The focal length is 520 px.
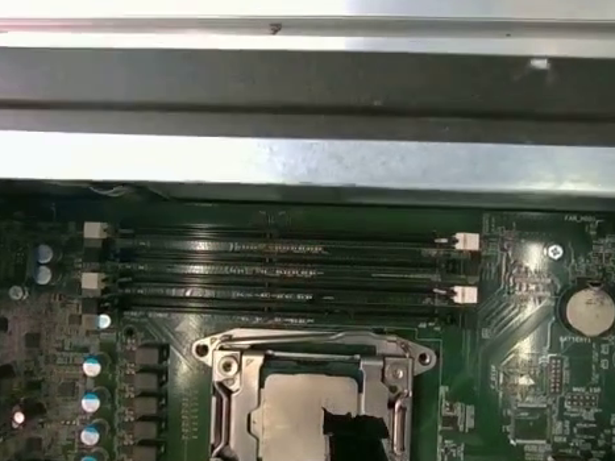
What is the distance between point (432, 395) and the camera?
0.713ft

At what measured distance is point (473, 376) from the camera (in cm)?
21.6

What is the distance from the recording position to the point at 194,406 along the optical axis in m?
0.223

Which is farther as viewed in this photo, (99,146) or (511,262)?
(511,262)

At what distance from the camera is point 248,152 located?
0.073 m

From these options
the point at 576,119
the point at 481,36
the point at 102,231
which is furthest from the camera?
the point at 481,36

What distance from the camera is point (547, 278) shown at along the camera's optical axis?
0.216 metres

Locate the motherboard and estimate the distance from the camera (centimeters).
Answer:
(535,352), 21.5 centimeters

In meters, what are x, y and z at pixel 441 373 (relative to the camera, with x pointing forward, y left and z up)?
(0.217, -0.057, -0.060)

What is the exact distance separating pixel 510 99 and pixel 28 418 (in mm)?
230

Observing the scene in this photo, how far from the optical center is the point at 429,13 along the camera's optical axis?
0.245 meters

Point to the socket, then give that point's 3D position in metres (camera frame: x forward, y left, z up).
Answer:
(304, 411), at (0.213, 0.001, -0.074)

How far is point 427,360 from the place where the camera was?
0.716 ft

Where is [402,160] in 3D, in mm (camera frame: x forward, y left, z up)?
(72, -13, 10)

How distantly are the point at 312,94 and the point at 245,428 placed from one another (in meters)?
0.177

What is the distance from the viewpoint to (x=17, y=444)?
8.98 inches

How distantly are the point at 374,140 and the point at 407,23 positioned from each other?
19.7cm

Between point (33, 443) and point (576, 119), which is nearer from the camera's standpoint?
point (576, 119)
